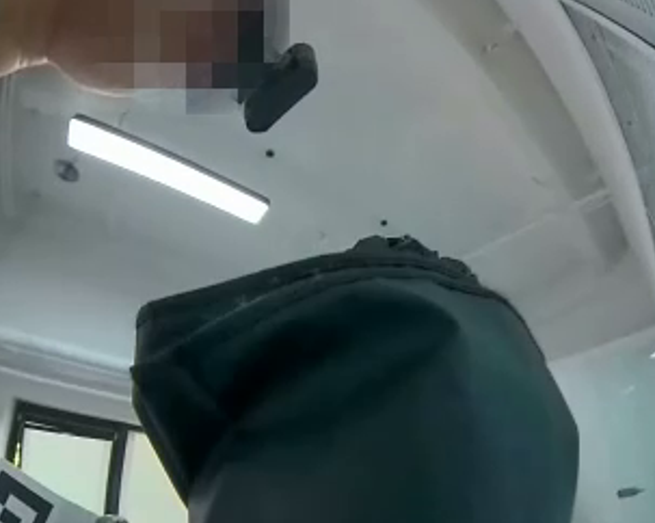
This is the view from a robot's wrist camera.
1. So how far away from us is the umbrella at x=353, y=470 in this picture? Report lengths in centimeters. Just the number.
5.4
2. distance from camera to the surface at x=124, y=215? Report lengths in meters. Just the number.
3.101
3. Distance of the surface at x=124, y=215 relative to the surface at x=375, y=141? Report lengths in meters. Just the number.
2.348
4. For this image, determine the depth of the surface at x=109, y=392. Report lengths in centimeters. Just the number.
290.2
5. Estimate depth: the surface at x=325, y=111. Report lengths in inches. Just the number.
97.9
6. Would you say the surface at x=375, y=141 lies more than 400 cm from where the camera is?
No.
